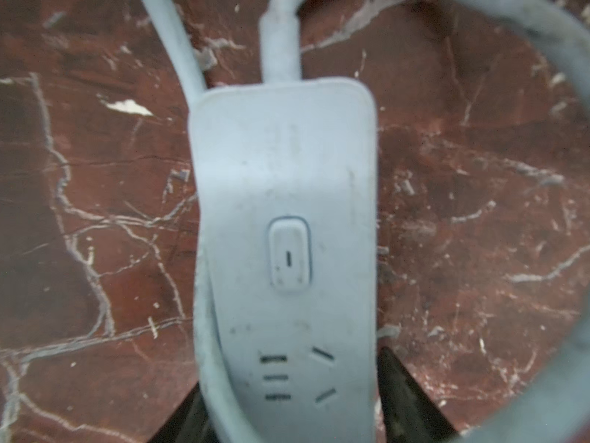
farther object (the surface at (129,369) | the surface at (488,215)) = the surface at (129,369)
farther object (the surface at (427,291) | the surface at (95,421)) = the surface at (95,421)
distance camera to the surface at (81,123) = 8.8 cm
the surface at (395,412) distance from viewpoint = 7.7 cm
lens-to-surface at (389,282) distance = 9.5 cm
